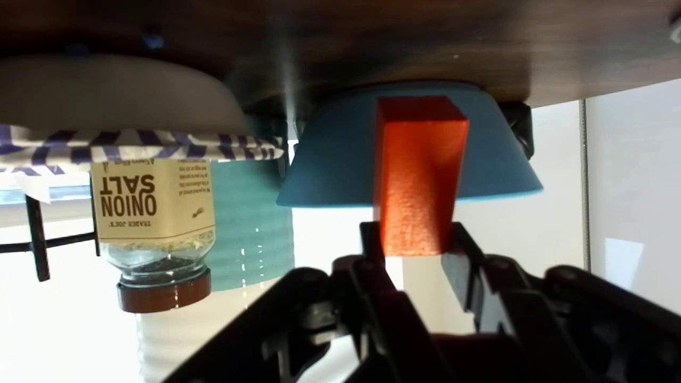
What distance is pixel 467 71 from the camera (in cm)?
19.9

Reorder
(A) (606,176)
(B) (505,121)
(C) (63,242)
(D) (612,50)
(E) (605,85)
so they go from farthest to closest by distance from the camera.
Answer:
(A) (606,176) > (C) (63,242) > (E) (605,85) > (B) (505,121) > (D) (612,50)

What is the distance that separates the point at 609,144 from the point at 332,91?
1.113m

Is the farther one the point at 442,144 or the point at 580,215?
the point at 580,215

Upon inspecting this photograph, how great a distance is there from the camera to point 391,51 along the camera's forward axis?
0.526ft

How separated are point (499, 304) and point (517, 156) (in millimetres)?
137

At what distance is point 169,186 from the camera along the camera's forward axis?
0.180 m

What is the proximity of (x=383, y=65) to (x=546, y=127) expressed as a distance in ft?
3.963

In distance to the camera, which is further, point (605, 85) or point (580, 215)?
point (580, 215)

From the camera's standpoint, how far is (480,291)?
12.7 cm

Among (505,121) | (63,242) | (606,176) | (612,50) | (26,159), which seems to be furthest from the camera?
(606,176)

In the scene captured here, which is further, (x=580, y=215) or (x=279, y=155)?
(x=580, y=215)

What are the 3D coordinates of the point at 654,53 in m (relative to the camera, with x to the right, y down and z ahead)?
(0.148, -0.067, 0.186)

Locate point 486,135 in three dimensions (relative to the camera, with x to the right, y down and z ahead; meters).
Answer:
(0.075, -0.031, 0.206)

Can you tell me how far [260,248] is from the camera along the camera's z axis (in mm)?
280

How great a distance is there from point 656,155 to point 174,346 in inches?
45.71

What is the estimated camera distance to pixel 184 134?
0.422 feet

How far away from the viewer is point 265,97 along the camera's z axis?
23.3 cm

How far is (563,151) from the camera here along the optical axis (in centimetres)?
117.3

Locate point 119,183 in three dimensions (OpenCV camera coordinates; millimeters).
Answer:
(-102, -5, 179)

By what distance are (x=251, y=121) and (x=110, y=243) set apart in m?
0.120

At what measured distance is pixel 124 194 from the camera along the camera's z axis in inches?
7.03

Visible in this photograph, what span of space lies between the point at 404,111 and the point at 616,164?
115.7 cm
